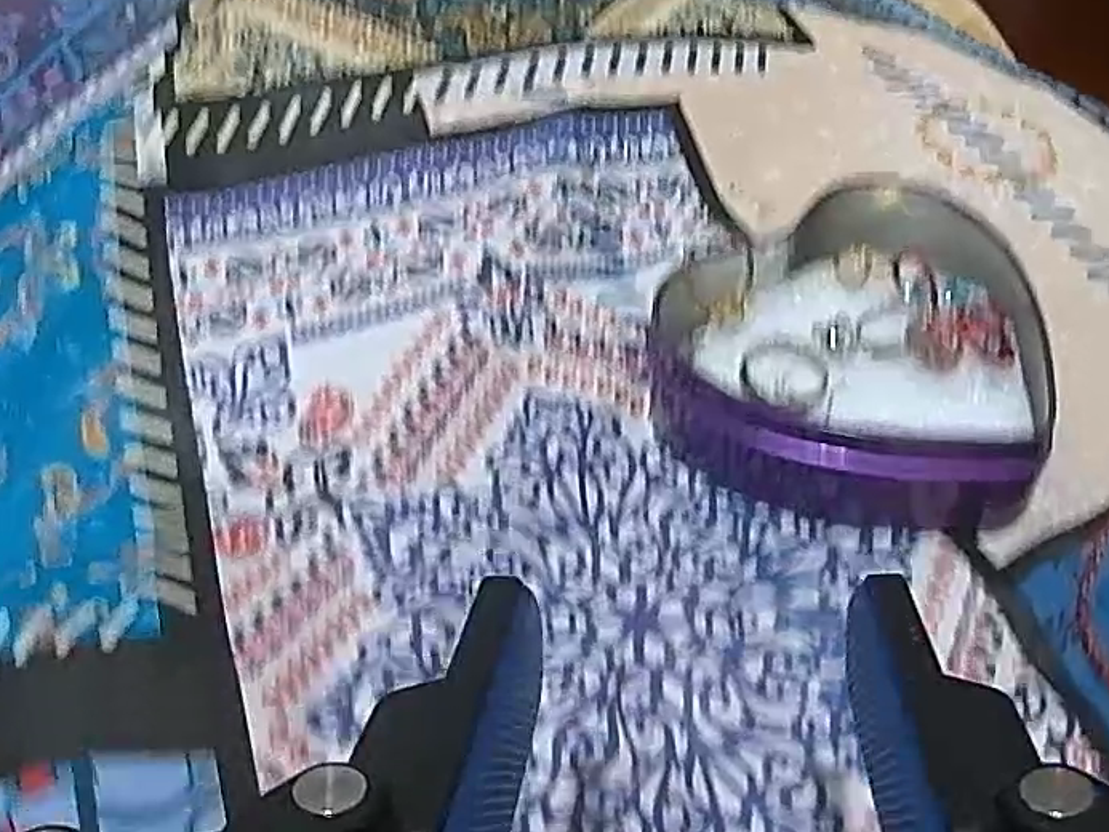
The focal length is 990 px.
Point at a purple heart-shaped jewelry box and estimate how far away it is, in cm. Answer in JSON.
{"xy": [850, 477], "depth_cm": 21.7}
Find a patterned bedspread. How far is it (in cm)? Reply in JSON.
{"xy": [183, 240], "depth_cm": 24.9}
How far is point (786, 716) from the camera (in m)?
0.195
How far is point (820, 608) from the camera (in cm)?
21.3
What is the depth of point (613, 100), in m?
0.315
